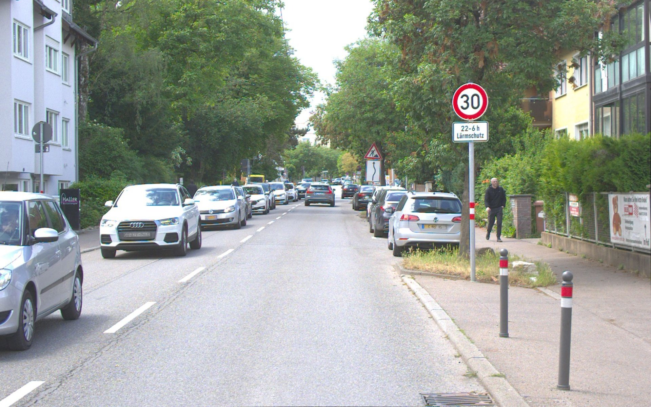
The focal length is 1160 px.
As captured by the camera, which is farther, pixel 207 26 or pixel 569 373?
pixel 207 26

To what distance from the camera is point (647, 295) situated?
54.5 feet

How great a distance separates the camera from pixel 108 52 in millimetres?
53588

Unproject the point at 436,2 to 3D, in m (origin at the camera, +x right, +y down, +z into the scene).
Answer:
(2.05, -3.55, 21.06)

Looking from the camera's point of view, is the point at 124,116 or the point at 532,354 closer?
the point at 532,354

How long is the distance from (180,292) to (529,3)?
7791mm

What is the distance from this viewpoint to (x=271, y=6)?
62.5 meters

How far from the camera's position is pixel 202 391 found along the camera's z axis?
871 centimetres

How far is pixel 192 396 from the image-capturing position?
851 cm

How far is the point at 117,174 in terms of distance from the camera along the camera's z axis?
50995 mm

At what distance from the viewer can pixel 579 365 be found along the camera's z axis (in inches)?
393

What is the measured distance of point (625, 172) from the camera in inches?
826

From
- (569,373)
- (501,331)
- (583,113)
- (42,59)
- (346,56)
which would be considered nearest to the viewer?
(569,373)

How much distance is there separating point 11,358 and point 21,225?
237 cm

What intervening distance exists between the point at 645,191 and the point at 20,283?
12.7 meters

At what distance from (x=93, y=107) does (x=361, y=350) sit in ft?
146

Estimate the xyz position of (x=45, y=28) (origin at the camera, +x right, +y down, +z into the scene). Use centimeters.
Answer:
(-996, -607, 4167)

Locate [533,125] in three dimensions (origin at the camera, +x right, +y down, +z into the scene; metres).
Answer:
(8.61, -3.01, 47.69)

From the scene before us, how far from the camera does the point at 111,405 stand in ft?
27.0

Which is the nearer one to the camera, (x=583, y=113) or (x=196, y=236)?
(x=196, y=236)

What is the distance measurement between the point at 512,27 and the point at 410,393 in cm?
1196

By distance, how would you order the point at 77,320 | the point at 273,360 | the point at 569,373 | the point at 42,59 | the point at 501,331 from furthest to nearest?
the point at 42,59 > the point at 77,320 > the point at 501,331 > the point at 273,360 > the point at 569,373

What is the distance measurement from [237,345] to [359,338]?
4.48 ft
